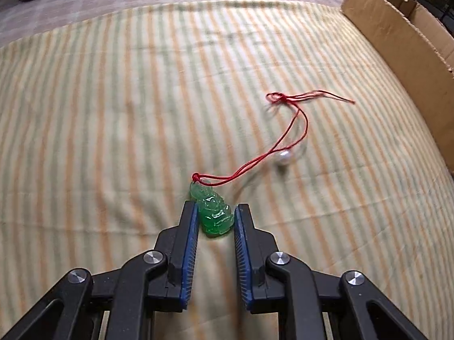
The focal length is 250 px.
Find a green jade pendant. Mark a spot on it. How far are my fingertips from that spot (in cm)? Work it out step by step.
Where the fingertips would meet: at (213, 212), depth ≈ 13.1 cm
Green jade pendant: at (213, 215), depth ≈ 11.9 cm
Forward = object depth - fingertip depth = 11.9 - 13.1 = -1.2 cm
Right of the fingertips ≈ 0.0 cm
Down from the fingertips ≈ -0.2 cm
Total distance = sqrt(forward^2 + right^2 + down^2) = sqrt((-1.2)^2 + 0.0^2 + (-0.2)^2) = 1.2 cm
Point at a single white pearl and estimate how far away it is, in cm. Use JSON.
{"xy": [283, 159], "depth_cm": 14.3}
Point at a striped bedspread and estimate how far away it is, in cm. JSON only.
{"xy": [52, 135], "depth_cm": 12.9}
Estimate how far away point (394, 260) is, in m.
0.12
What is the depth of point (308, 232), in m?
0.12
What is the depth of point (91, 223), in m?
0.11
